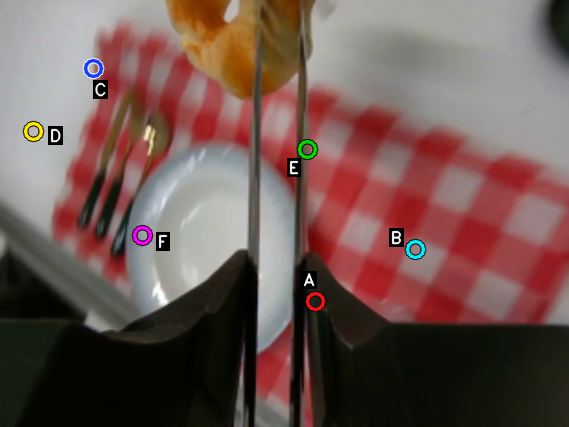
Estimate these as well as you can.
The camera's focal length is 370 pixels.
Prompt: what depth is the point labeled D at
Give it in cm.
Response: 52.6 centimeters

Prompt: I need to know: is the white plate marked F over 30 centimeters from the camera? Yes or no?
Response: yes

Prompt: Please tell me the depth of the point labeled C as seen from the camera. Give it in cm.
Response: 47.4 centimeters

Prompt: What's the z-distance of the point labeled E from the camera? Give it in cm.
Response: 33.3 centimeters

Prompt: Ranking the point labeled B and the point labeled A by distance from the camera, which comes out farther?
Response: the point labeled B

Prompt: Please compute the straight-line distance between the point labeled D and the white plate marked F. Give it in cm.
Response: 28.9 centimeters

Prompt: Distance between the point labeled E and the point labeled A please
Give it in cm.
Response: 25.4 centimeters

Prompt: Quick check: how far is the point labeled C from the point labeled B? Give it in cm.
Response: 45.5 centimeters

